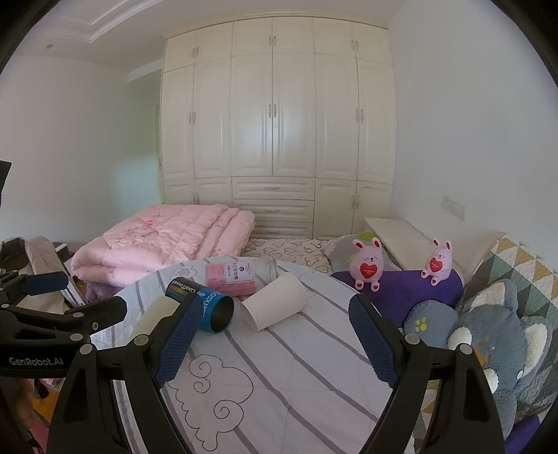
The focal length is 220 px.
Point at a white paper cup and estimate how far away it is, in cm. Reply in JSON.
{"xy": [281, 298], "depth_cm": 32.0}
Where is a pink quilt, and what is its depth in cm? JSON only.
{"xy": [159, 237], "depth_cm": 106.4}
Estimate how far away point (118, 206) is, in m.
2.243
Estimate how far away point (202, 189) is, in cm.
203.9
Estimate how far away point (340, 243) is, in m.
1.341
